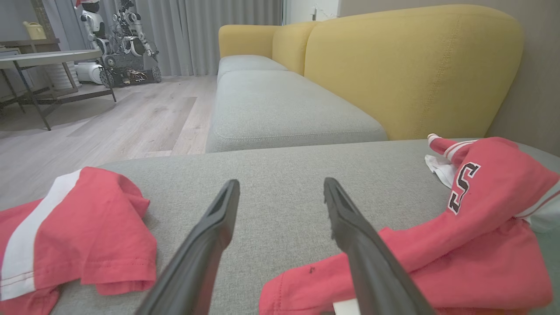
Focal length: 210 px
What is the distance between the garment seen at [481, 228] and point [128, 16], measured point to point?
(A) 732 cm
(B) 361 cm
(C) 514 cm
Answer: (B)
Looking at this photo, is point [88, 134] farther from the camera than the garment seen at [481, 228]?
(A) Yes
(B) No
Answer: (A)
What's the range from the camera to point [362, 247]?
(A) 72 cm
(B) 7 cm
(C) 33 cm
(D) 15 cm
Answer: (B)
